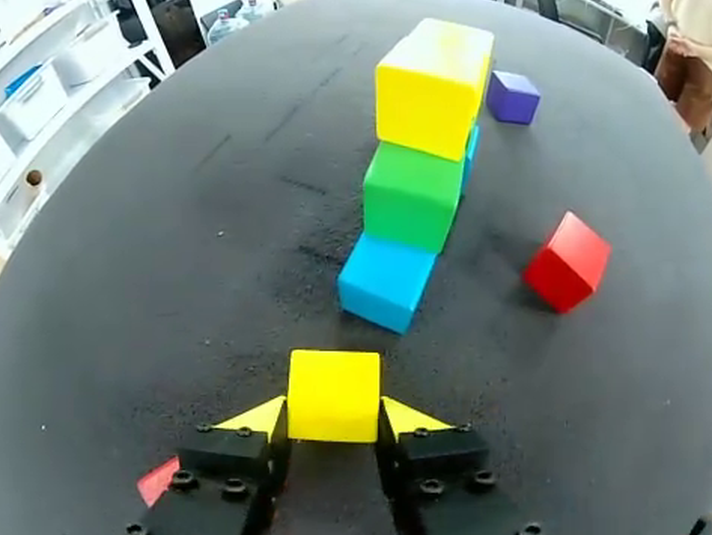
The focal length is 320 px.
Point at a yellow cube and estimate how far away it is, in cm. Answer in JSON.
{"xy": [333, 386], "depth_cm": 10.0}
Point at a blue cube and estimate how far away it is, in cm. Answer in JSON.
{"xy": [383, 281], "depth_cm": 11.4}
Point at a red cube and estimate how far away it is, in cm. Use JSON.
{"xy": [566, 270], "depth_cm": 11.0}
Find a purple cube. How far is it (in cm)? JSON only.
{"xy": [514, 94], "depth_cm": 16.7}
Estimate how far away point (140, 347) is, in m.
0.144
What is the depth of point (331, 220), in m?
0.165
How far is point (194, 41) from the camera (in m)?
1.405
